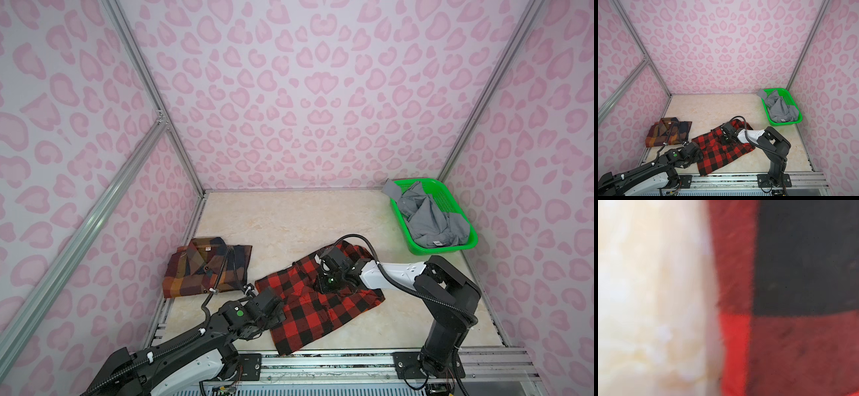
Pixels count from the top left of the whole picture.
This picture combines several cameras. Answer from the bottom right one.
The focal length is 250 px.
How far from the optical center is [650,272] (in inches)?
3.43

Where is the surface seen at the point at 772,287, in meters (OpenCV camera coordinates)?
(0.013, -0.003, 0.073)

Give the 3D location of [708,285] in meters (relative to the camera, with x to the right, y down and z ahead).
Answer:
(-0.007, -0.004, 0.092)

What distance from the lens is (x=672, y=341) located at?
0.09m

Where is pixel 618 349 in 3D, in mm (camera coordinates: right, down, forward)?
(-39, 17, 89)

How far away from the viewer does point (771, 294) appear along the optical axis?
73 mm

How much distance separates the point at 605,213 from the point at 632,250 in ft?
0.04

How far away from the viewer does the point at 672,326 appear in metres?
0.09

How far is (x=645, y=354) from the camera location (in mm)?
91

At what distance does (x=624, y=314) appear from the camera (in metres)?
0.09

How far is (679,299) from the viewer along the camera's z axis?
0.298 ft

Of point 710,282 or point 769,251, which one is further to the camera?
point 710,282

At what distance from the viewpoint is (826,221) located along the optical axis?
0.07 m

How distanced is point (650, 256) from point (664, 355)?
1.33 inches

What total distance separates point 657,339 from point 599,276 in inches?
1.08

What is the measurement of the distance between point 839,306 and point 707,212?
0.170 feet

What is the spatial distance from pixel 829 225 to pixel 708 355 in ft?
0.20

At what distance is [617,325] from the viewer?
0.09 meters
